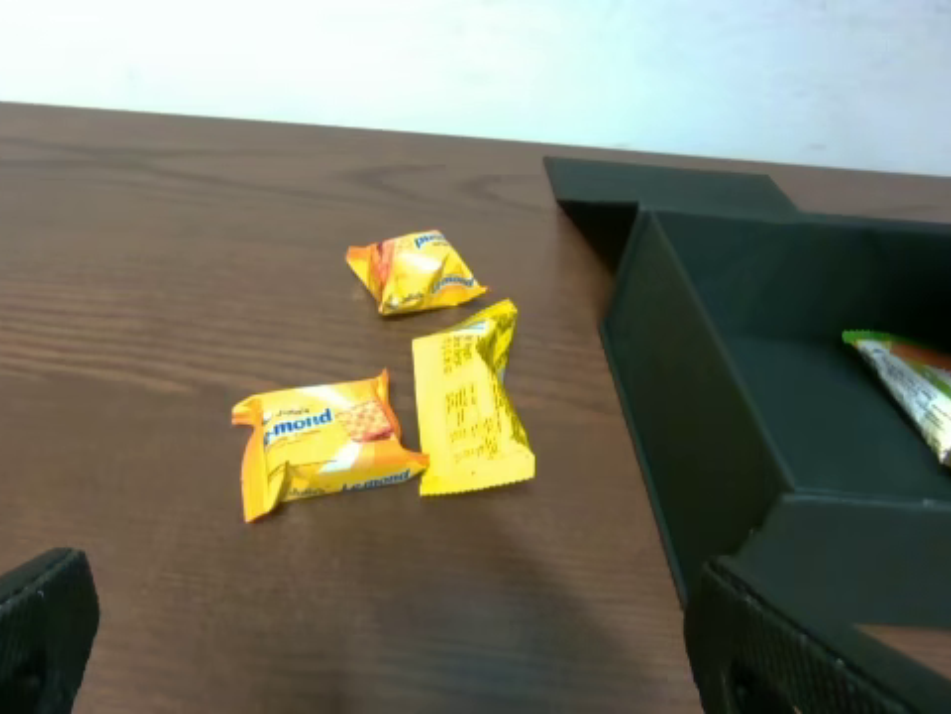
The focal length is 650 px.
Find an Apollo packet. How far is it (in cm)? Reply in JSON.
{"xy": [323, 447], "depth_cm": 27.4}
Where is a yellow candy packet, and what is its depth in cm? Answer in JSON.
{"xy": [476, 447], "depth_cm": 27.9}
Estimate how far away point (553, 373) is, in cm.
35.5
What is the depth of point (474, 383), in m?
0.29
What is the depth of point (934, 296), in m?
0.35
